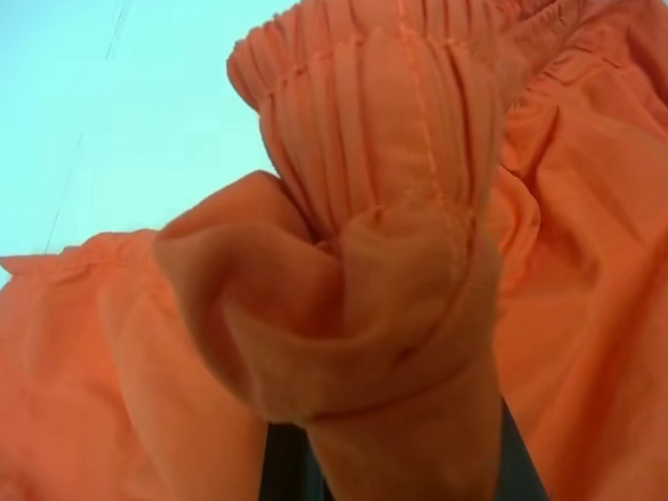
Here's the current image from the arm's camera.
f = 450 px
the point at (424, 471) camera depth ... 62 mm.
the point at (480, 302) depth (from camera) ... 69 mm.
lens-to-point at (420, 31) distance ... 66 mm.
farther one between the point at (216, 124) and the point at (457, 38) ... The point at (216, 124).
